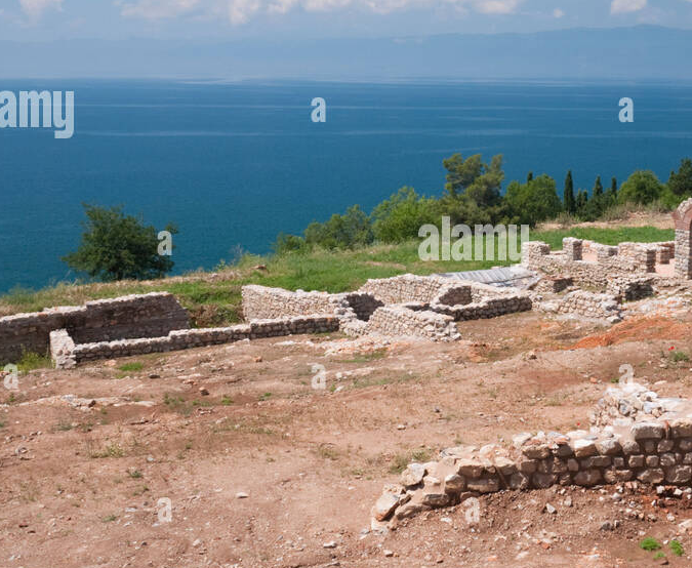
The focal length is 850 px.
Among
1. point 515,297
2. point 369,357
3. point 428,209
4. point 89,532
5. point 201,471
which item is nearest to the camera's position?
point 89,532

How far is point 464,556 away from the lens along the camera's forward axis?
8.10 metres

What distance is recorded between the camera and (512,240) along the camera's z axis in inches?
1356

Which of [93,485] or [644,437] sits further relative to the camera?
[93,485]

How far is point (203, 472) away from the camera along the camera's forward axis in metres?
11.6

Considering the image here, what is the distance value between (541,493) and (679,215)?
1793 cm

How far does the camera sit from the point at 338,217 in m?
59.7

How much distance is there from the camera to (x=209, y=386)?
17314 mm

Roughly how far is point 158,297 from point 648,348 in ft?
47.0

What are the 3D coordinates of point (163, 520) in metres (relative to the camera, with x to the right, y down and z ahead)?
(-2.03, 2.69, 10.00)

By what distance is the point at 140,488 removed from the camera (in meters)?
11.2

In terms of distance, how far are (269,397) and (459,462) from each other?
7630 millimetres

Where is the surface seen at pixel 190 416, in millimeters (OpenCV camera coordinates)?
(-2583, 2255, 14861)

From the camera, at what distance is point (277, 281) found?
28727 millimetres

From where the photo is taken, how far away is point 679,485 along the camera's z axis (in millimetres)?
8487

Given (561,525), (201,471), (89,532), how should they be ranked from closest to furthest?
(561,525)
(89,532)
(201,471)

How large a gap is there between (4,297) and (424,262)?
13.9 meters

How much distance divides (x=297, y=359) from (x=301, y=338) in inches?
116

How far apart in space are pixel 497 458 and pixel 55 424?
8.58 metres

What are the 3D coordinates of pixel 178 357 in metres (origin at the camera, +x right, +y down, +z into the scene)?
(-3.87, 1.74, 20.79)

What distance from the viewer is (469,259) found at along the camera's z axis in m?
31.3

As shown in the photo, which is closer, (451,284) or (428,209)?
(451,284)

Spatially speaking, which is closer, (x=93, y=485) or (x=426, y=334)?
(x=93, y=485)
